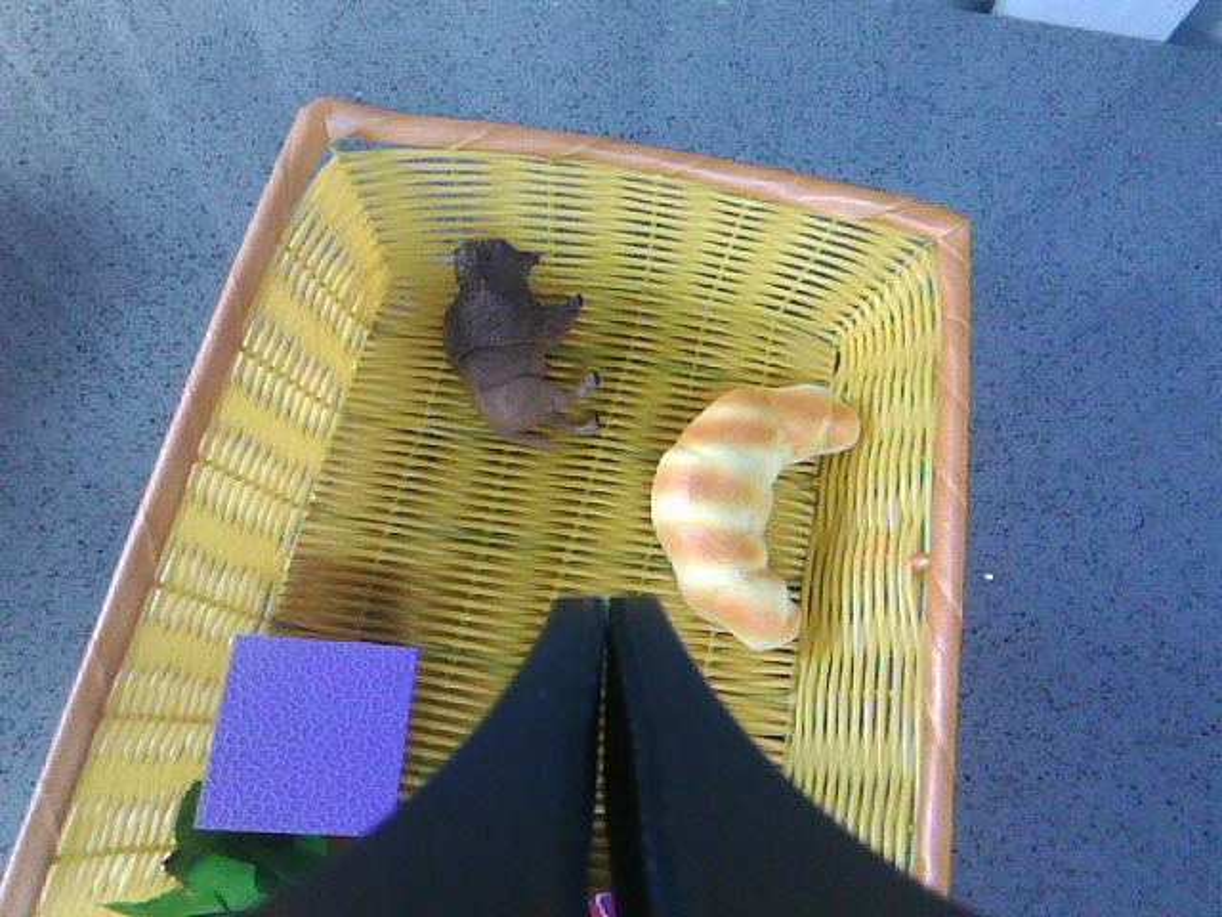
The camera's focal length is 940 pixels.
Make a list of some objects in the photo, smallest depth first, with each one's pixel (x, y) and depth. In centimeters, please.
1. green plastic leaf: [231, 881]; 30.1 cm
2. purple block: [310, 736]; 30.9 cm
3. green plastic leaf: [186, 831]; 31.1 cm
4. green plastic leaf: [279, 856]; 31.5 cm
5. green plastic leaf: [317, 847]; 32.6 cm
6. toy croissant: [713, 491]; 36.7 cm
7. brown animal figurine: [497, 337]; 39.4 cm
8. wicker basket: [321, 469]; 39.9 cm

